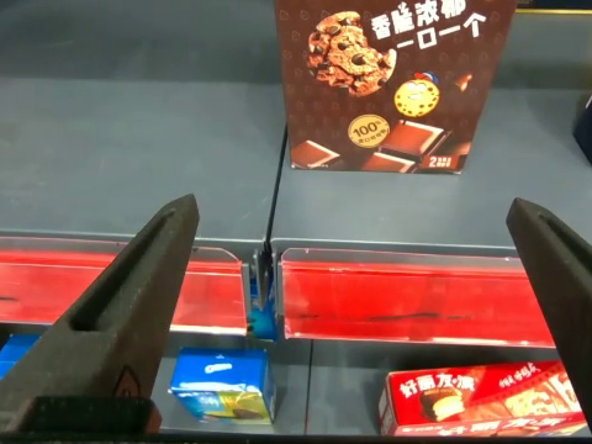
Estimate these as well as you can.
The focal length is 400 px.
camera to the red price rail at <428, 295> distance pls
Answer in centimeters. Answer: It's roughly 18.8 cm from the lens.
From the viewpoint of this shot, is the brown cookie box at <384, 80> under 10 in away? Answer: Yes
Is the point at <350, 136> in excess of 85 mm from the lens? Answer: Yes
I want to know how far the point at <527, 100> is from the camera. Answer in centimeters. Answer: 24.4 cm or so.
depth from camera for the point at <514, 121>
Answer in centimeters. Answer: Depth: 23.2 cm.
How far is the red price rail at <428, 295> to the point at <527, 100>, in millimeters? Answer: Estimated: 150 mm.
